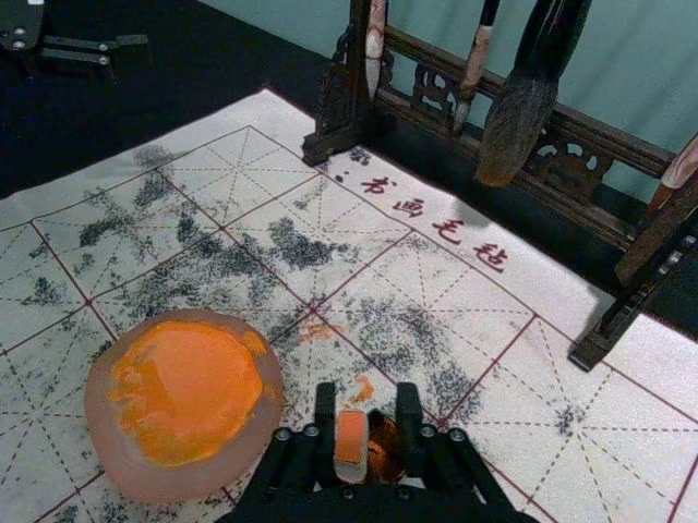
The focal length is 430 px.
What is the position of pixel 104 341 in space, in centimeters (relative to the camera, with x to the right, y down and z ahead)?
(-14.2, 4.7, 24.9)

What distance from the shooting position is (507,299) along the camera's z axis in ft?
0.896

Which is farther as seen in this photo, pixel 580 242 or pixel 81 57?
pixel 580 242

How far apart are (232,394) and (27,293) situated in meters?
0.162

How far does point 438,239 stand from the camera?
0.306m

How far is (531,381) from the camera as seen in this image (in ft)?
0.778

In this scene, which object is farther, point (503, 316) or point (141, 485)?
point (503, 316)

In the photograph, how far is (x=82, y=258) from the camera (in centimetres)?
28.9

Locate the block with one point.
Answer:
(351,439)

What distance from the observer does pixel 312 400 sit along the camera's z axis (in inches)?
8.99

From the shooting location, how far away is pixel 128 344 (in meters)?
0.232

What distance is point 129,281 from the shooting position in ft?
0.912

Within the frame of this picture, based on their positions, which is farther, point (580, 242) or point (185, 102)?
point (185, 102)

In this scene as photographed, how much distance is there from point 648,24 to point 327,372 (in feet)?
1.021

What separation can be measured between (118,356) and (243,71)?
1.174ft

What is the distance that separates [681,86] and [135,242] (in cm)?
39.2

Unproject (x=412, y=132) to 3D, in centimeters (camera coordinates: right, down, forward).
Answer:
(6.1, -11.9, 39.5)

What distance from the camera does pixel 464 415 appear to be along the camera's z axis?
0.224 meters
